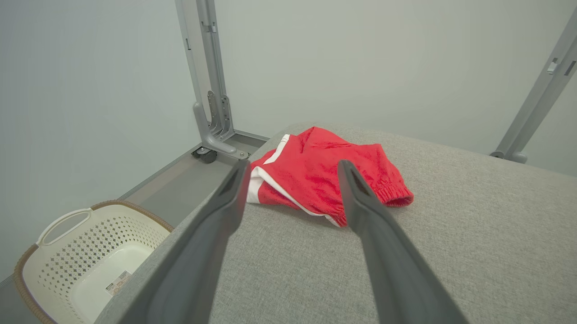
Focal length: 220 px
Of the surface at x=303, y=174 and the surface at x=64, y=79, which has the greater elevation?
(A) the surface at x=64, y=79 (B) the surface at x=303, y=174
A

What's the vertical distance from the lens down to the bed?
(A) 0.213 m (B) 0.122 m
A

